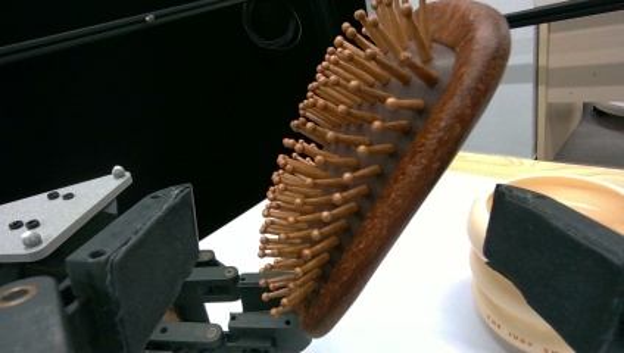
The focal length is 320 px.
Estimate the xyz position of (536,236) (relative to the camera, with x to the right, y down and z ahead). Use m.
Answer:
(0.065, 0.017, 0.091)

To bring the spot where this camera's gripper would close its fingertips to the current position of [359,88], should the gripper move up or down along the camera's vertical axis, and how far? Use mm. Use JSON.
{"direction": "up", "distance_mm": 30}

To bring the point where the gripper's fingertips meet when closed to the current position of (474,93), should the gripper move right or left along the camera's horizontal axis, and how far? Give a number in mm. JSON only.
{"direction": "right", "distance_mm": 22}

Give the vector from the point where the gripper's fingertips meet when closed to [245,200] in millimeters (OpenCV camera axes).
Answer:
(-317, 104, 1394)

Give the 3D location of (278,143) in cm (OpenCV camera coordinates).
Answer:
(-15.2, -16.1, 153.9)

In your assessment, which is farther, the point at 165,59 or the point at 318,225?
the point at 165,59

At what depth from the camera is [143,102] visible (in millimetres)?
1128

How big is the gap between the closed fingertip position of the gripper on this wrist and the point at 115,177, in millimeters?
116

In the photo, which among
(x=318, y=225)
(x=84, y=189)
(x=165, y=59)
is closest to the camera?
(x=318, y=225)

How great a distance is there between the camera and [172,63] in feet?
3.801

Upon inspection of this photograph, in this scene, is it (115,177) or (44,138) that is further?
(44,138)

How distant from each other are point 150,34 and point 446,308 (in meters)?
1.207

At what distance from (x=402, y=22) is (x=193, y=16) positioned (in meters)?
1.293

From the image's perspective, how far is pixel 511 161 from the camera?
1.539 ft

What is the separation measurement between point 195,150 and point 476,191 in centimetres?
112.8

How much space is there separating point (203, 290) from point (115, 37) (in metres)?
1.118

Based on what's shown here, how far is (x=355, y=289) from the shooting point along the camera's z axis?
0.084 metres

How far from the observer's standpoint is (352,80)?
82 millimetres

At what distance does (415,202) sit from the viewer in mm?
71

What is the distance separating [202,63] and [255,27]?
0.959 ft

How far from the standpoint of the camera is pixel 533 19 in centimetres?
86.6

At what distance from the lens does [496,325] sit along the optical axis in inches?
8.91

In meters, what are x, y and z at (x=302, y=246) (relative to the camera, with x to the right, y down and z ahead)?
(-0.002, 0.020, 0.093)

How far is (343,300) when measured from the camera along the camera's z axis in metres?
0.087

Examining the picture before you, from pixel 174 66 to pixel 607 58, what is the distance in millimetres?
1480

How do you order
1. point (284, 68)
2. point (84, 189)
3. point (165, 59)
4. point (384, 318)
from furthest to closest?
point (284, 68), point (165, 59), point (384, 318), point (84, 189)

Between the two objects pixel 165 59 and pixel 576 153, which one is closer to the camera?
pixel 165 59
